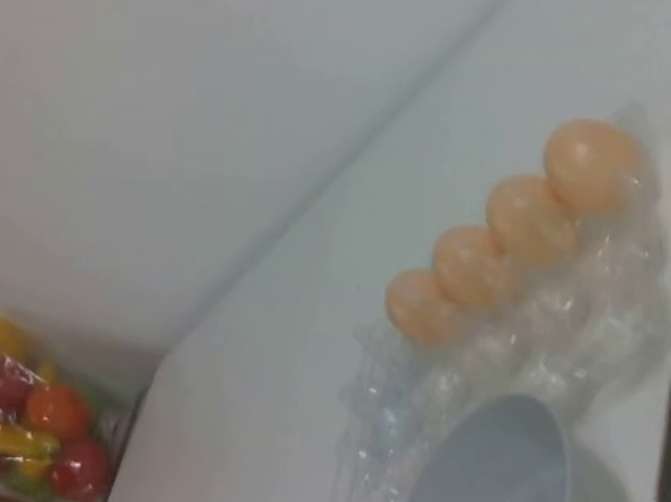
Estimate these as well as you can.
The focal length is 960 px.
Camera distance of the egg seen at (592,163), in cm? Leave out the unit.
46.1
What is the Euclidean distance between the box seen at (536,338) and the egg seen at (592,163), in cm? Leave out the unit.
9.5
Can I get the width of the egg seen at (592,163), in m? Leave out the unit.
0.044
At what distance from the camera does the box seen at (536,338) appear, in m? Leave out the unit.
0.493
